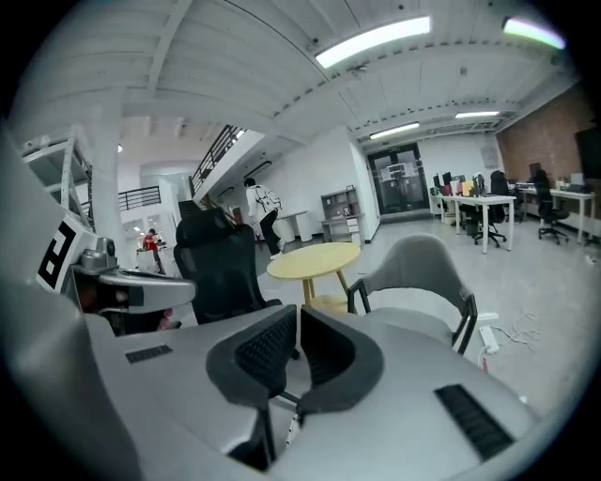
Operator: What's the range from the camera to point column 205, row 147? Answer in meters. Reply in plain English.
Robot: Point column 205, row 147 lies at roughly 4.33 meters from the camera.
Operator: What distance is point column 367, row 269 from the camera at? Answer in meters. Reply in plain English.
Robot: From the lens, point column 367, row 269 is about 1.96 meters away.
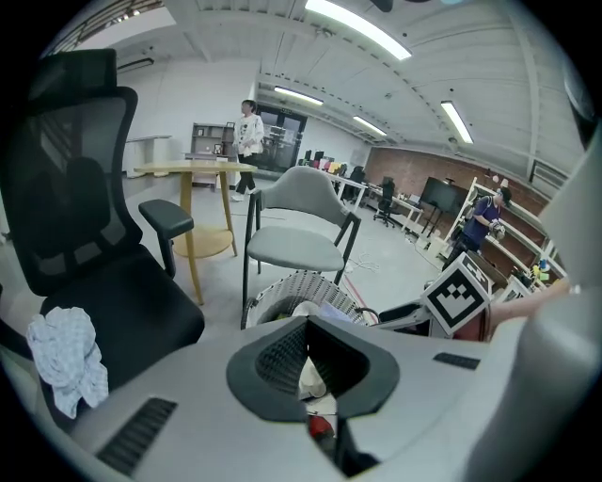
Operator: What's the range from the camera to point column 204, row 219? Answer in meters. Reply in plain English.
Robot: Point column 204, row 219 lies at roughly 1.49 meters from the camera.
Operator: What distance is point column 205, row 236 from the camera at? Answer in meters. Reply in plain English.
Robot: From the lens, point column 205, row 236 is about 0.76 meters away.
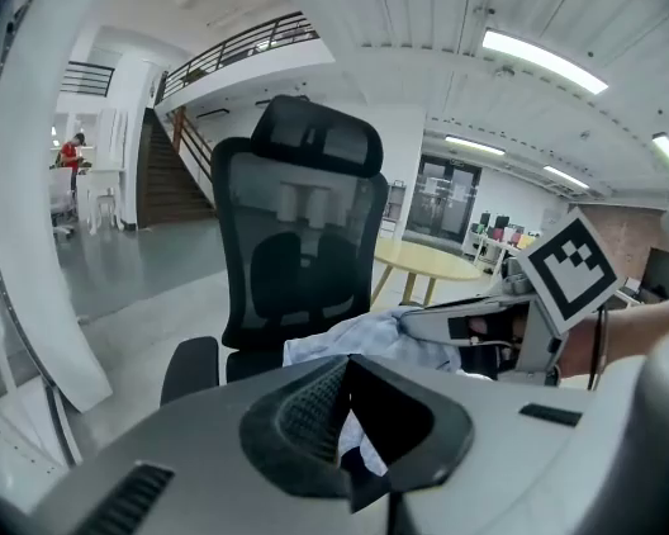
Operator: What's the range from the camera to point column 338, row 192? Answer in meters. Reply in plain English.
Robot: Point column 338, row 192 lies at roughly 0.52 meters from the camera.
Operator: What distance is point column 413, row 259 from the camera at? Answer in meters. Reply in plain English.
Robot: From the lens, point column 413, row 259 is about 0.74 meters away.
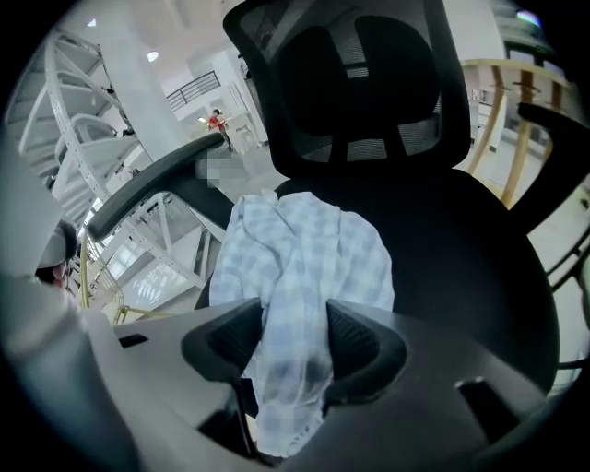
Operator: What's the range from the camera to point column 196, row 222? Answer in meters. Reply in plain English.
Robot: Point column 196, row 222 lies at roughly 1.06 meters from the camera.
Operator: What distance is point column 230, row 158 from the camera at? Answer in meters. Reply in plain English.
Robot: From the lens, point column 230, row 158 is about 2.67 meters away.
